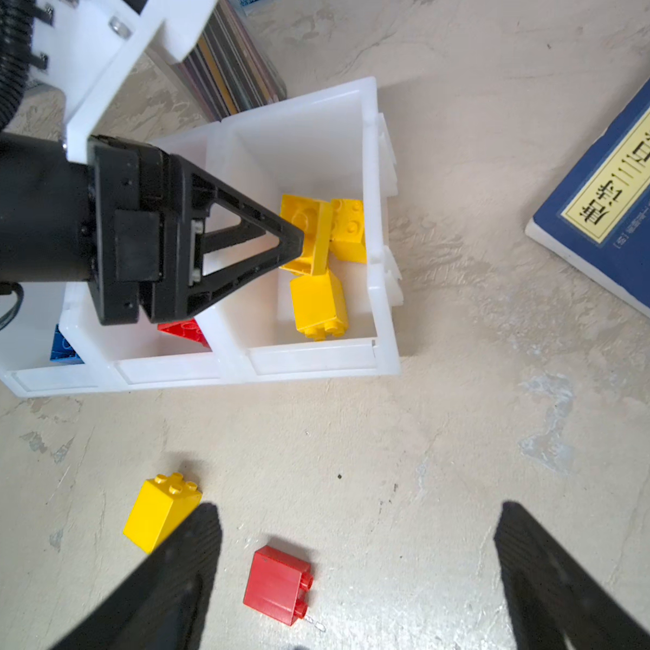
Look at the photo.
Q1. Getting the small yellow lego located at (167, 499) to the yellow square brick located at (348, 210) means moving it which way on screen, right or left?
A1. right

Q2. Against the red lego located at (279, 574), is the small yellow lego located at (167, 499) positioned right or left in this shot?
A2. left

Q3. The small yellow lego located at (167, 499) is the goal: which vertical direction on screen gets the yellow square brick located at (348, 210) there?
A3. down

Q4. Robot gripper fingers open to 90 millimeters: is the red lego located at (279, 574) too wide to fit between them?
A4. no

Q5. As seen in the frame, should the red lego located at (279, 574) be carried up or down to reach the yellow square brick located at (348, 210)?
A5. up

